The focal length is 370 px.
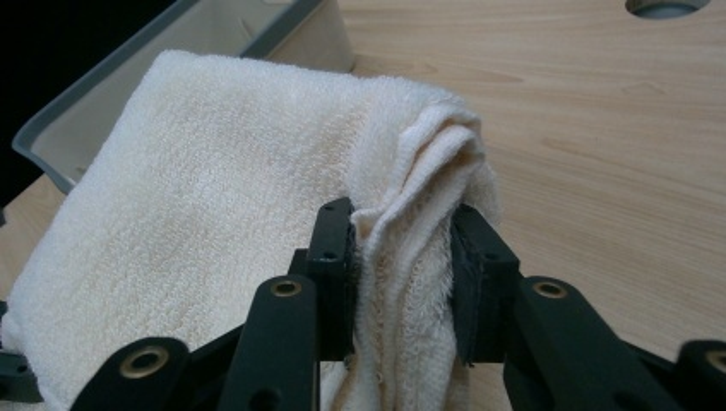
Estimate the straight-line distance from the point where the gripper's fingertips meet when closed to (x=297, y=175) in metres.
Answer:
0.035

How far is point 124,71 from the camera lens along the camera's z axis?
0.362 metres

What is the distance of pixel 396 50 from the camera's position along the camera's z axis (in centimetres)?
35.1

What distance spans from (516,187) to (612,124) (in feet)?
0.233

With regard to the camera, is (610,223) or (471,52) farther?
(471,52)

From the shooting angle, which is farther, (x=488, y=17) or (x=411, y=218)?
(x=488, y=17)

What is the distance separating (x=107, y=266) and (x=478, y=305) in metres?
0.136

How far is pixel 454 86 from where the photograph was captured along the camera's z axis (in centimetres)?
29.4

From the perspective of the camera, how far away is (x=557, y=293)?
0.068 meters

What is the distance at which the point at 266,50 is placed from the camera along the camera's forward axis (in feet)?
0.872

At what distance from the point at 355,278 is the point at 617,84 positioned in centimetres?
24.6

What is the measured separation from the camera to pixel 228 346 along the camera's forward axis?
66 millimetres

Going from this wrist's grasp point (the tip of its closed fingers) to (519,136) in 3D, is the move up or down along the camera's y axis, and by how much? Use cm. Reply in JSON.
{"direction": "up", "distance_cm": 5.2}

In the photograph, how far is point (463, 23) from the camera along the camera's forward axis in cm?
34.1

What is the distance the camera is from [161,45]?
381 millimetres

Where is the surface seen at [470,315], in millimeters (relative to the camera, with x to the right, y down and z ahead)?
(22, 23, 78)

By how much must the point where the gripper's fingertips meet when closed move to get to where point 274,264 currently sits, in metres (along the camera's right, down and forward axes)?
(-0.037, 0.013, 0.009)

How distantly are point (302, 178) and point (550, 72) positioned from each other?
0.230 meters

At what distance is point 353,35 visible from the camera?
398mm

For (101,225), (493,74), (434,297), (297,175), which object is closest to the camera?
(434,297)

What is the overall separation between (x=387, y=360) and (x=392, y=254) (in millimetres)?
24

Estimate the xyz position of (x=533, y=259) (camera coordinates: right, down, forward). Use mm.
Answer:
(89, 28, 192)

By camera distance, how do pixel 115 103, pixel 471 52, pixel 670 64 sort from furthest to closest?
pixel 115 103 > pixel 471 52 > pixel 670 64

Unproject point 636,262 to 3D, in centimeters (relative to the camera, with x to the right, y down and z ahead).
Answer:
(12.9, 2.7, 17.5)

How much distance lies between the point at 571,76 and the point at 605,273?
14.9cm

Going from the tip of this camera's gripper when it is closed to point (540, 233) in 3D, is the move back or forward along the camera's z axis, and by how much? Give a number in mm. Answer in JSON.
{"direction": "forward", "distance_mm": 86}

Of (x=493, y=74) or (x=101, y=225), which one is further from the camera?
(x=493, y=74)
